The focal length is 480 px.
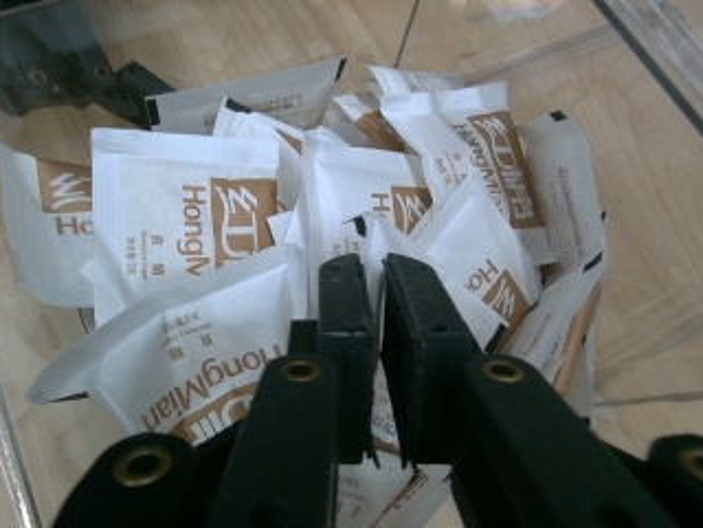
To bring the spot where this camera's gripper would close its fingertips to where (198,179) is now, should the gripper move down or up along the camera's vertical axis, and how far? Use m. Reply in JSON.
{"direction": "up", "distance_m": 0.029}

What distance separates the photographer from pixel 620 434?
0.19 m

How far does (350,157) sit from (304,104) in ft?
0.14

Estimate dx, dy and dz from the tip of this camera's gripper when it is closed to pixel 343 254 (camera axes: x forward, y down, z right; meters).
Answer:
(0.011, -0.009, -0.006)

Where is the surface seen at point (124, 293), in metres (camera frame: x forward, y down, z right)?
(0.115, 0.007, -0.056)

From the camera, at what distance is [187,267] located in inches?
4.73

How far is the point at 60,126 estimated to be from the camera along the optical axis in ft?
0.64

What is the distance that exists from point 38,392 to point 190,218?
5.5cm

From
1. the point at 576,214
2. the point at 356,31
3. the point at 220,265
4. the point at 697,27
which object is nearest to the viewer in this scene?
the point at 220,265

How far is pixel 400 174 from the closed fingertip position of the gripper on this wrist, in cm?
4.8

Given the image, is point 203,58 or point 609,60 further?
point 609,60

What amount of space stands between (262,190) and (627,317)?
167mm

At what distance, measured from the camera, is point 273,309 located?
0.368ft

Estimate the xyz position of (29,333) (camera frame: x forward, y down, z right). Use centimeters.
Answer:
(10.0, 1.5, -7.0)

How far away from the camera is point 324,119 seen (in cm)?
17.4

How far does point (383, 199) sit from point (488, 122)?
5.4 cm

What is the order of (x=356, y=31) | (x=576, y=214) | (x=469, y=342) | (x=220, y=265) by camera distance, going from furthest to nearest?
(x=356, y=31) > (x=576, y=214) > (x=220, y=265) > (x=469, y=342)

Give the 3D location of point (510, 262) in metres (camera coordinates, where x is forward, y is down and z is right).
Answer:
(0.146, 0.000, 0.048)

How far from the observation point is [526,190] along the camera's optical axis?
0.16 meters

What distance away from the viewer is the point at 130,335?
0.330 ft

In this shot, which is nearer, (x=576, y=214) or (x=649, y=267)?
(x=576, y=214)

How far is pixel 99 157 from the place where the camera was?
0.12 m

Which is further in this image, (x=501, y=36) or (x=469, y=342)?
(x=501, y=36)

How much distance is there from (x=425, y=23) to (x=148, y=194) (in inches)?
7.60

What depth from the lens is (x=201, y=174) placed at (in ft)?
0.42

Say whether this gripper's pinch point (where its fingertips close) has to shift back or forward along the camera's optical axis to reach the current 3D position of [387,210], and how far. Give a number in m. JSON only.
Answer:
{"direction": "forward", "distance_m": 0.025}

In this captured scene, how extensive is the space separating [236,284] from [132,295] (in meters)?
0.03
